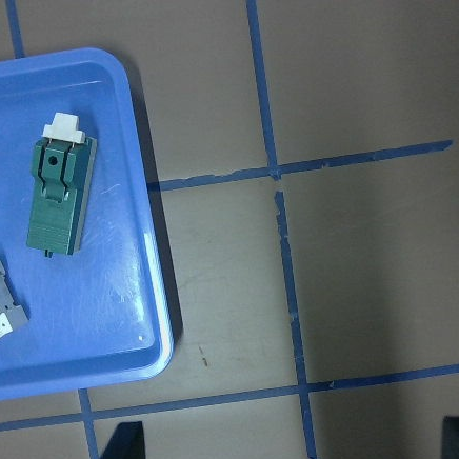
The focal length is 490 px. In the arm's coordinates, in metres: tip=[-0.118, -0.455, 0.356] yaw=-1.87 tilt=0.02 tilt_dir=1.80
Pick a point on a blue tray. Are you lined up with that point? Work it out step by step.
Blue tray: at (97, 331)
Going straight down, the gripper lands at: (268, 269)
Gap right in the picture ≈ -0.185 m
Gap up in the picture ≈ -0.064 m
Picture right, in the arm's axes = (cos(yaw), sin(yaw)) = (cos(-1.87), sin(-1.87)) = (-0.295, -0.956)
Picture up, in the arm's axes = (-sin(yaw), cos(yaw)) = (0.956, -0.295)
Move = gap right · picture right + gap up · picture up = -0.185 · (-0.295, -0.956) + (-0.064) · (0.956, -0.295) = (-0.007, 0.196) m
Target = tip + move = (-0.118, -0.455) + (-0.007, 0.196) = (-0.125, -0.259) m
Length of the move = √((-0.007)² + 0.196²) = 0.196 m
Lined up (within 0.02 m)? 0.196 ≥ 0.02, so no
